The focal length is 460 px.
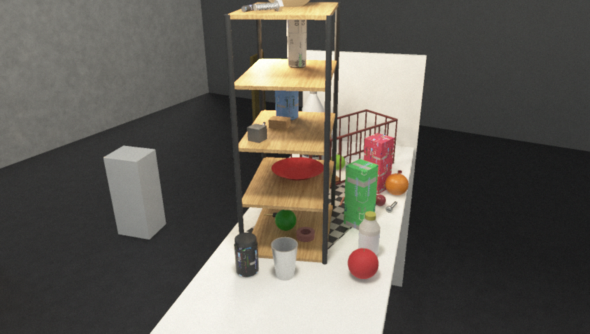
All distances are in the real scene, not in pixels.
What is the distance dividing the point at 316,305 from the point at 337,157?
800 millimetres

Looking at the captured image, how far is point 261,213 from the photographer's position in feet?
5.002

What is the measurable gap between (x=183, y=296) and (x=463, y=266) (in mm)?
1836

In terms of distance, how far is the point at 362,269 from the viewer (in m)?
1.182

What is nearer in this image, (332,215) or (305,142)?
(305,142)

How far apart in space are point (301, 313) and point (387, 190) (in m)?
0.682

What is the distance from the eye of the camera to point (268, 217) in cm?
149.9

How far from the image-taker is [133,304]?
227.6cm

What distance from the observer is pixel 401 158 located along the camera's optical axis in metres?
1.956

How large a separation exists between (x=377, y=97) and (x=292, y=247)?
3.335ft

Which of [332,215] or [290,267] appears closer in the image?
[290,267]

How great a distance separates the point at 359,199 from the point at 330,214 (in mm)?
150

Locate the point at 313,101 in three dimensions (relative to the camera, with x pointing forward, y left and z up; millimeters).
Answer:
(1795, -72, 253)

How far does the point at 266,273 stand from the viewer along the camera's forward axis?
124.9cm

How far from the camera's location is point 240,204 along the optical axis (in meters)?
1.241

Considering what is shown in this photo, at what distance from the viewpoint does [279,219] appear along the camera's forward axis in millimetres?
1392

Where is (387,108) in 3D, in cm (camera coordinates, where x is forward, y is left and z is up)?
(202.8, -40.8, 25.8)

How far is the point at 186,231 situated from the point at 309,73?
1925 mm

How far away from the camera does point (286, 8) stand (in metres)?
1.176

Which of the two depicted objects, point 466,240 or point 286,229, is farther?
point 466,240

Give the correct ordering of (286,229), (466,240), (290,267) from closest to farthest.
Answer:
(290,267) → (286,229) → (466,240)

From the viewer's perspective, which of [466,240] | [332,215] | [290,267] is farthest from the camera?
[466,240]

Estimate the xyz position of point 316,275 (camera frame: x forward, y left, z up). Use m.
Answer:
(1.239, -0.057, -0.291)
